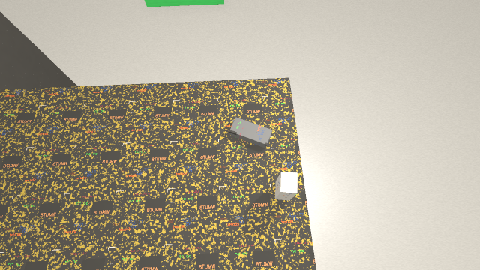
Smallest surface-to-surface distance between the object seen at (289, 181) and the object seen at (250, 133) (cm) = 13.1
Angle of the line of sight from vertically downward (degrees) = 23
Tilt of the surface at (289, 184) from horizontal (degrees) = 0
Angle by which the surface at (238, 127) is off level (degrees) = 0
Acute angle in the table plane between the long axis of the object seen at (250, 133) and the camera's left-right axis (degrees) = 22
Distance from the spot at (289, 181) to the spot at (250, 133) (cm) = 25.6
